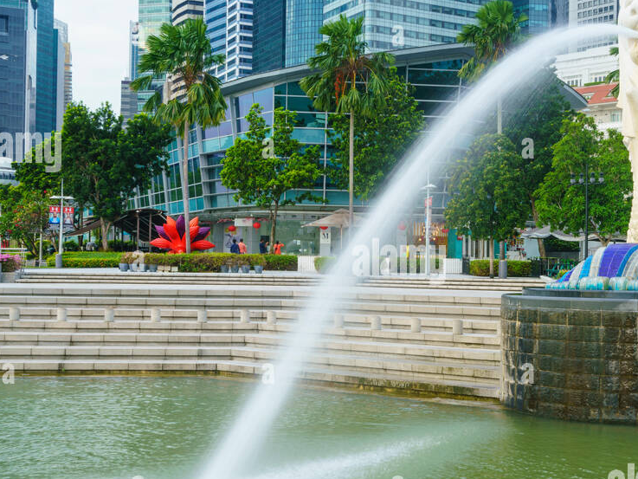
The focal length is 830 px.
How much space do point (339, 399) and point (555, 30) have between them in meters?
7.89

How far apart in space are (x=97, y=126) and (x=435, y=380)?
5175 centimetres

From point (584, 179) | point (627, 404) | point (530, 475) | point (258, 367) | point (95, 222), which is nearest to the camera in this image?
point (530, 475)

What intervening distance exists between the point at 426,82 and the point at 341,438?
52176 millimetres

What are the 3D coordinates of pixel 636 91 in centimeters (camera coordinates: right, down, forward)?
(589, -276, 1526)

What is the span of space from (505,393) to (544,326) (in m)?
1.57

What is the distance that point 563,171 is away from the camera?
42.4 meters

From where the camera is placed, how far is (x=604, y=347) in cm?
1323

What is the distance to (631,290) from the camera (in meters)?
13.9

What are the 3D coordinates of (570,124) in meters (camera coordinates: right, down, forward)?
(13.04, -6.00, 42.93)

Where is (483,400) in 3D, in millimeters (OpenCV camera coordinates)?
(3041, 2978, 15112)

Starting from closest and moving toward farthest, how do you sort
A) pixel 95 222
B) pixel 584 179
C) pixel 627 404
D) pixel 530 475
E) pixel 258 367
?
pixel 530 475
pixel 627 404
pixel 258 367
pixel 584 179
pixel 95 222

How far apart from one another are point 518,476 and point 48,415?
7.94 m

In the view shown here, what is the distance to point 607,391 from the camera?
43.0 ft

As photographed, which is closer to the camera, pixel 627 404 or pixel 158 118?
pixel 627 404

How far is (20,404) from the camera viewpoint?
1495 centimetres

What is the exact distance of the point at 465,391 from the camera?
1545 cm

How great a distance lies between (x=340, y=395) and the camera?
16102 mm

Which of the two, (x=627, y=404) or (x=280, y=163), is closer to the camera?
(x=627, y=404)

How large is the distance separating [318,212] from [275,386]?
4828 centimetres

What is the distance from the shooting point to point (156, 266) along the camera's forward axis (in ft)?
135

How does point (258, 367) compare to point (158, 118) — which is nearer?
point (258, 367)

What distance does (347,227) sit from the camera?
49.9 meters
